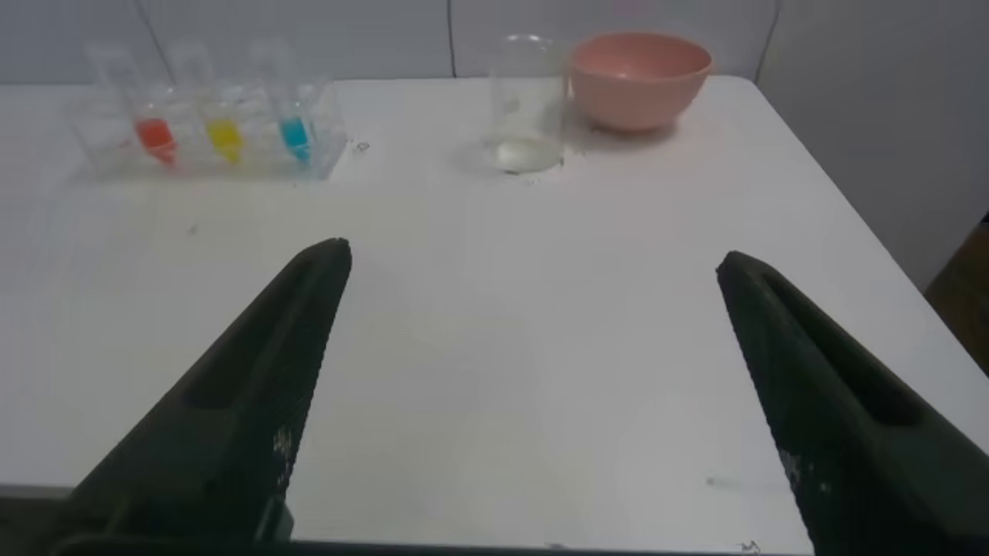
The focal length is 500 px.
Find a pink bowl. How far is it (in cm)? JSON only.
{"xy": [640, 98], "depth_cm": 48.0}
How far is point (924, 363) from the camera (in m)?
0.313
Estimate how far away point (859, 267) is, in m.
0.378
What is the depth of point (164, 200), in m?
0.488
